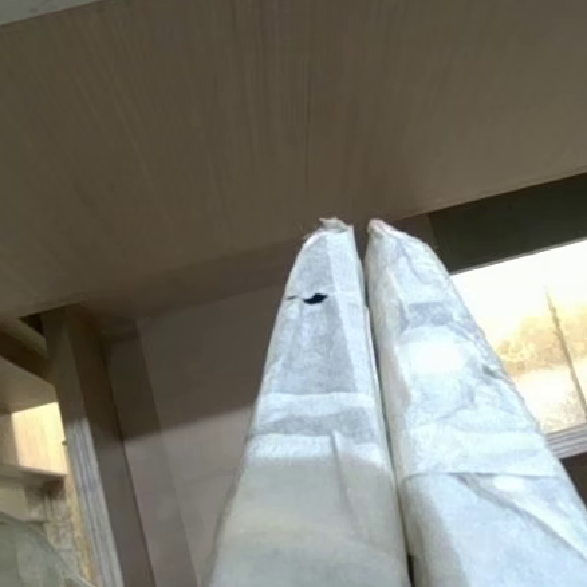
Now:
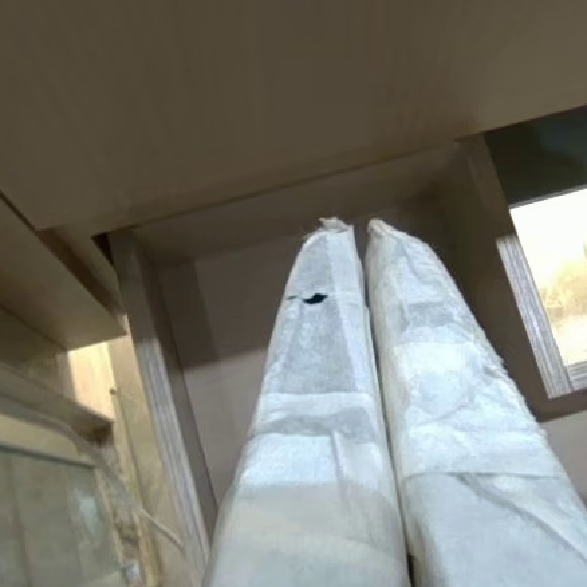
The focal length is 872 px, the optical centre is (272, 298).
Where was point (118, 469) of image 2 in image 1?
[69, 524]
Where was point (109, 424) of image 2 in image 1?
[60, 478]
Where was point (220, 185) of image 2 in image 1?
[140, 276]
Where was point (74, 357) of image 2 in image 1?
[18, 418]
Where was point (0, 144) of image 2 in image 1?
out of view
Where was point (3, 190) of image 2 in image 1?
out of view
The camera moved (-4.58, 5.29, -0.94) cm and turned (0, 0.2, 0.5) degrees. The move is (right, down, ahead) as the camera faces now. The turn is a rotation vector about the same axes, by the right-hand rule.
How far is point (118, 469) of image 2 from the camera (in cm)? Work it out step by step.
Match in image 1: (69, 524)
Lens distortion: small
With the camera's turn undone = (69, 524) rotated by (0, -0.2, -0.5) degrees = (68, 526)
Parallax in y = 526 − 469 = 57 px
Pixels from centre = 526 − 298 = 228 px
Depth = (focal length × move down − pixels from centre × move ahead) ÷ parallax = (872 × 5.29 − 228 × (-0.94)) ÷ 57 = (4612.88 − (-214.32)) ÷ 57 = 4827.2 ÷ 57 = 84.7 cm
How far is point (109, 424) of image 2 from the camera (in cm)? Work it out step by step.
Match in image 1: (60, 478)
Lens distortion: small
With the camera's turn undone = (60, 478) rotated by (0, -0.2, -0.5) degrees = (58, 480)
Parallax in y = 480 − 424 = 56 px
Pixels from centre = 480 − 298 = 182 px
Depth = (focal length × move down − pixels from centre × move ahead) ÷ parallax = (872 × 5.29 − 182 × (-0.94)) ÷ 56 = (4612.88 − (-171.08)) ÷ 56 = 4783.96 ÷ 56 = 85.4 cm
